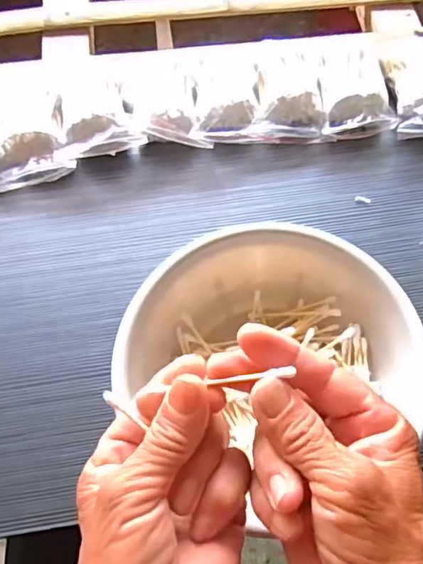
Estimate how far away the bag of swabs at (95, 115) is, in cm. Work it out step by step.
Edges: (60, 135), (147, 135)
Physical span ≈ 7.5 cm
Span in the image = 147 − 60 = 87 px
Focal length ≈ 530 px
Distance from the camera = focal length × physical span / span in the image = 530 × 7.5 / 87 = 45.7 cm
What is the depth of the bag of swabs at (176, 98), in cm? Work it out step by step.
Edges: (171, 60), (171, 141)
Physical span ≈ 7.2 cm
Span in the image = 141 − 60 = 81 px
Distance from the camera = focal length × physical span / span in the image = 530 × 7.2 / 81 = 47.1 cm
